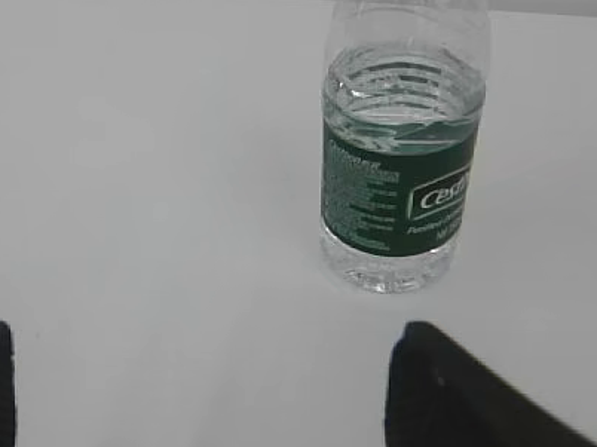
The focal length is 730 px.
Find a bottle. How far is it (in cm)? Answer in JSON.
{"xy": [410, 33], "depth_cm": 24.5}
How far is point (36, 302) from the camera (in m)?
0.33
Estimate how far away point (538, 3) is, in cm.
50.4
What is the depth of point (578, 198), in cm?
35.2
